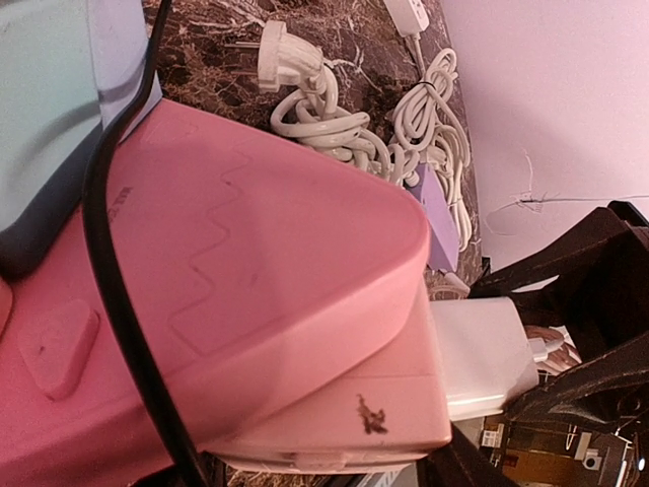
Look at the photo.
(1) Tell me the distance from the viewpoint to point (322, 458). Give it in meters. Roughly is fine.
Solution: I'd estimate 0.06 m.
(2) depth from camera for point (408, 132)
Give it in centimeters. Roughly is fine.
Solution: Its depth is about 30 cm.
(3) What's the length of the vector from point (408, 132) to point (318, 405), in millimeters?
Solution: ~285 mm
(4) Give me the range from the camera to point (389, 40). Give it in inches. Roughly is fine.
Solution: 14 in.
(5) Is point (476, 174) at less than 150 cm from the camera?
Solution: Yes
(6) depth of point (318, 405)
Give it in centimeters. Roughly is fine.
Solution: Roughly 7 cm.
